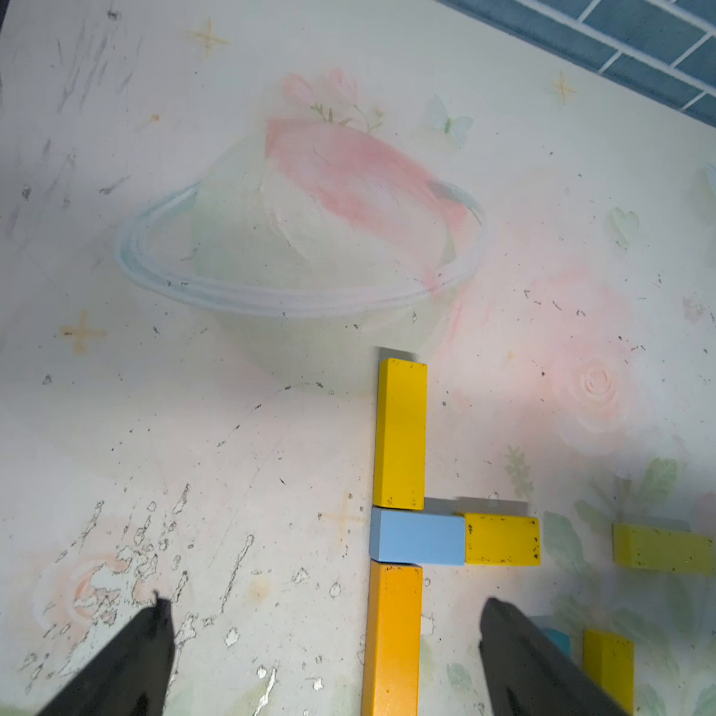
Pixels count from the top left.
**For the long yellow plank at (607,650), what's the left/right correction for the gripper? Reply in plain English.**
Measured left/right from the fingertips, the long yellow plank at (607,650) sits 0.193m right.

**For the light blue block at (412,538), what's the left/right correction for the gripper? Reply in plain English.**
Measured left/right from the fingertips, the light blue block at (412,538) sits 0.052m right.

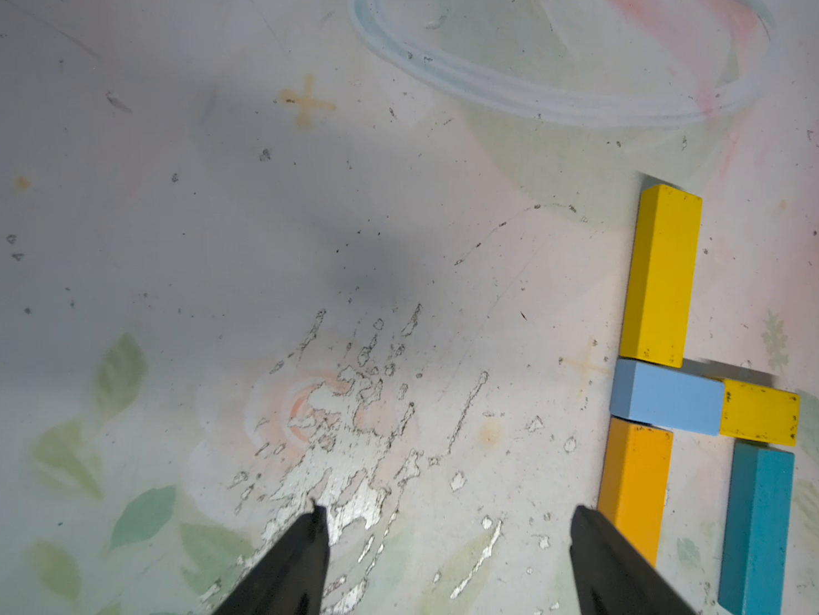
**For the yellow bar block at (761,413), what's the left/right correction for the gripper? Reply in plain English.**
Measured left/right from the fingertips, the yellow bar block at (761,413) sits 0.177m right.

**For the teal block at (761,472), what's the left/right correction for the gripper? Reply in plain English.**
Measured left/right from the fingertips, the teal block at (761,472) sits 0.177m right.

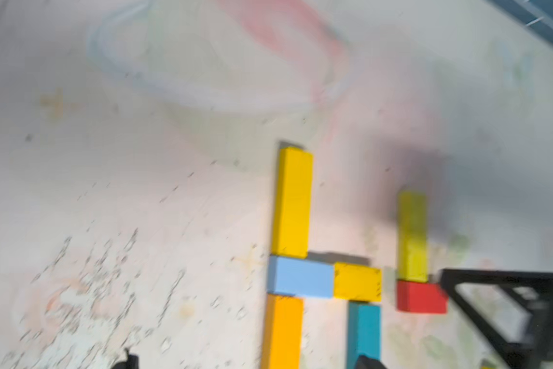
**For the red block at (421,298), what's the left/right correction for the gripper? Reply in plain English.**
Measured left/right from the fingertips, the red block at (421,298) sits 0.179m right.

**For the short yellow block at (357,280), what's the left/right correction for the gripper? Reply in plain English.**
Measured left/right from the fingertips, the short yellow block at (357,280) sits 0.103m right.

